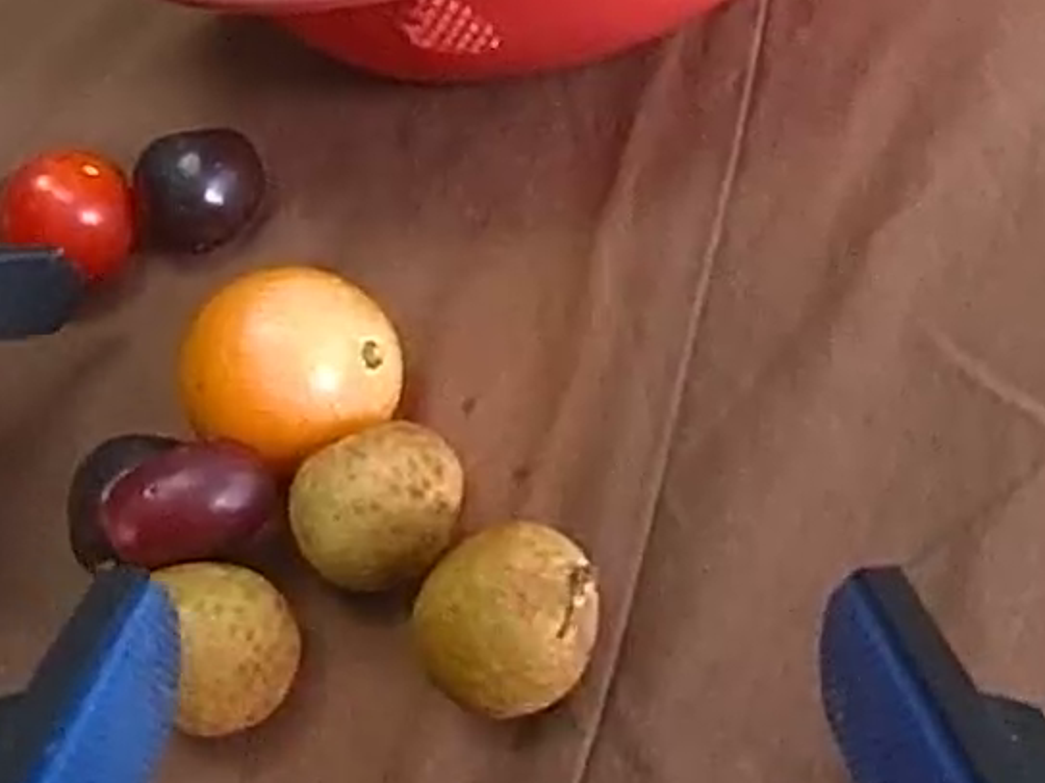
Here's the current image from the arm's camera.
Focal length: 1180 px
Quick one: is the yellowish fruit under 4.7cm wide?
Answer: Yep
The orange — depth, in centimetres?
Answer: 18.3cm
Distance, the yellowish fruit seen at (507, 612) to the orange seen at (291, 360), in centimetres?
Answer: 5.5cm
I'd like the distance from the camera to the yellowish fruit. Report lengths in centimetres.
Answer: 15.1cm
